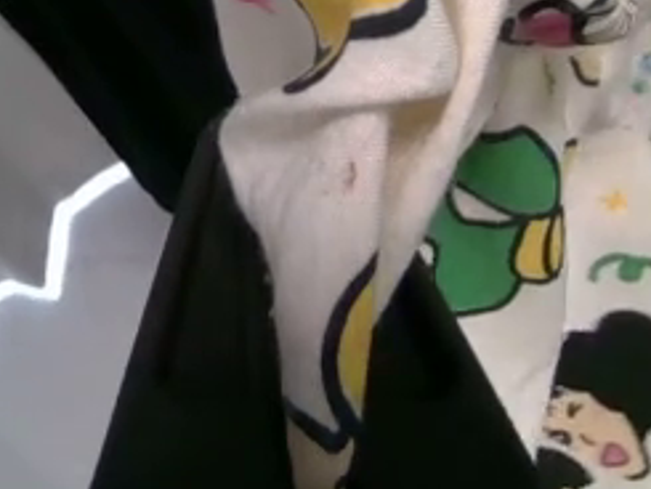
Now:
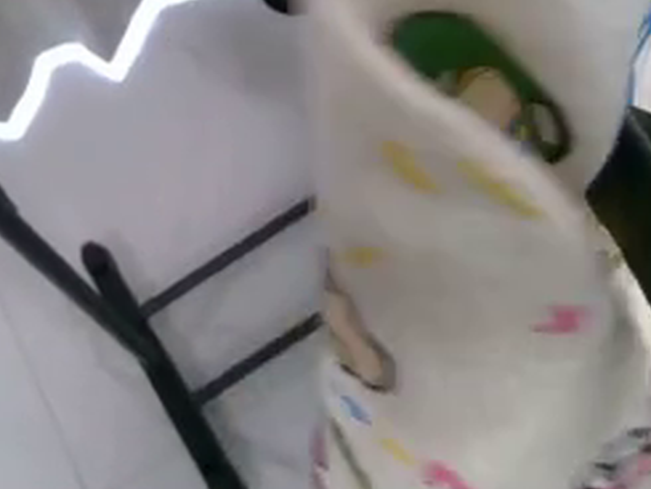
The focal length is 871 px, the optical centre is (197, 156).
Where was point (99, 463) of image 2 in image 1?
out of view
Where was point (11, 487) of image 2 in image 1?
out of view
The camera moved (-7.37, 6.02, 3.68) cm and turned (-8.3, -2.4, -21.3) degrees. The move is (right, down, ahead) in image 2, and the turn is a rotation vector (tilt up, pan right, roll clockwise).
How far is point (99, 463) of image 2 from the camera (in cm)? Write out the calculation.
Same point in image 1: out of view, so can't triangulate
Depth by eye ≈ 109.0 cm
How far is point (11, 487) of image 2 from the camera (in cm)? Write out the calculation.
Same point in image 1: out of view, so can't triangulate
Depth by eye ≈ 109.7 cm
